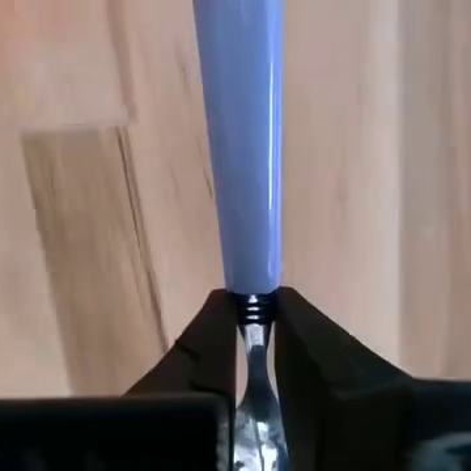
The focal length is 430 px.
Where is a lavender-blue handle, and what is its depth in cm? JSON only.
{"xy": [238, 24], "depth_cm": 7.3}
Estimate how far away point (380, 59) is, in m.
0.13
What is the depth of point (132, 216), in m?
0.15
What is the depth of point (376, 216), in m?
0.15
